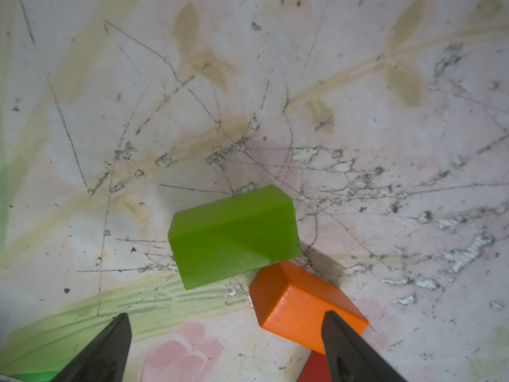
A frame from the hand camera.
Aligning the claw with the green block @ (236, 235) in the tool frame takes 0.4 cm right and 2.4 cm up.
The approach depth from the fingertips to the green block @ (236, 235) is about 2.7 cm.
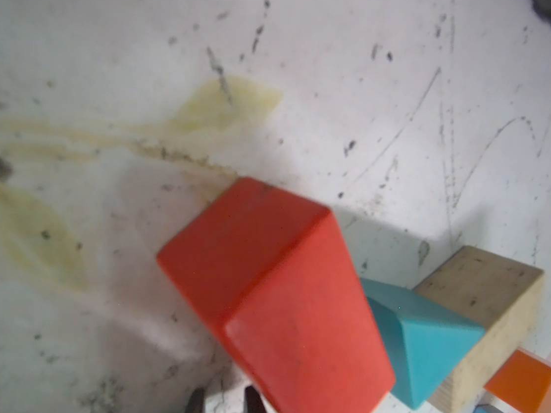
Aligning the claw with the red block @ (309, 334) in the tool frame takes 1.6 cm right and 4.1 cm up.
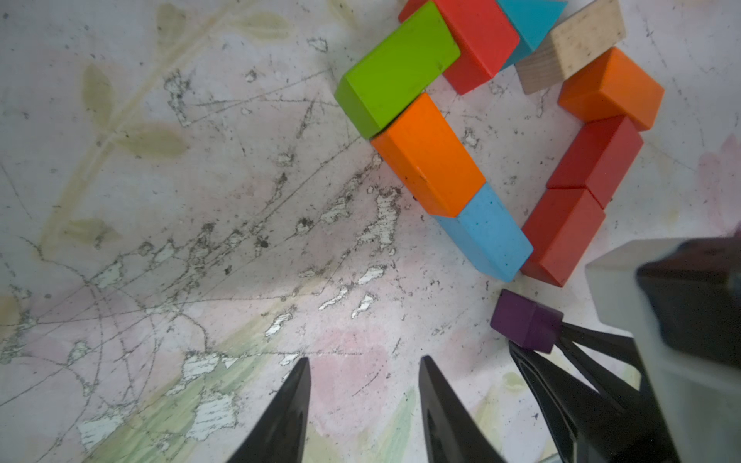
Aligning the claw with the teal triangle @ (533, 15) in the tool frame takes 9.6 cm right and 12.2 cm up.
